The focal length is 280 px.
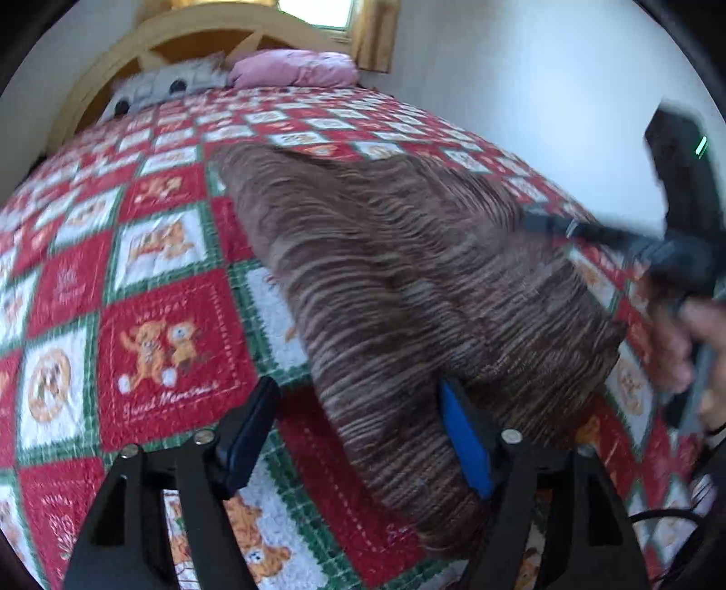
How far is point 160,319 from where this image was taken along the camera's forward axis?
0.422 ft

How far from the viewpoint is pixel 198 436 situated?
2.73 inches

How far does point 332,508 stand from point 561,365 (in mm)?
136

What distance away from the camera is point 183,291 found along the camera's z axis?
14.4 cm

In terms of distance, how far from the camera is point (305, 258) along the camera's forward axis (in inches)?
4.65

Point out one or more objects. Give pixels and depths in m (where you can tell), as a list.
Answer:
- grey-white pillow (167, 84)
- brown striped garment (408, 282): 0.133 m
- wooden headboard (204, 27)
- pink pillow (295, 68)

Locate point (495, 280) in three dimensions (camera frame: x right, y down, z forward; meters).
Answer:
(0.084, -0.017, 0.149)

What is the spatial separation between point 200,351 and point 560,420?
0.189m

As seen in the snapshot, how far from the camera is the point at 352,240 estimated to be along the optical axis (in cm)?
12.9

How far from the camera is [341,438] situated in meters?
0.095

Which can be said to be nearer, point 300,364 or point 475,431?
point 475,431

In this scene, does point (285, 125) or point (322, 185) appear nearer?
point (322, 185)

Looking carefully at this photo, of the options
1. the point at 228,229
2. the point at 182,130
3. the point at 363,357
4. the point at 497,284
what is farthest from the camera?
the point at 182,130

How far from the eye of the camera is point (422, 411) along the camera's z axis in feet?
0.322

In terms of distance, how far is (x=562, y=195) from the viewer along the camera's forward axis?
462mm

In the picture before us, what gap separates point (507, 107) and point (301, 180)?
1.745 m

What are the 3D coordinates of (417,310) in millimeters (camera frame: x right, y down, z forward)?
(29, 1, 124)

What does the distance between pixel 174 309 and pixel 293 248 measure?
0.082 metres
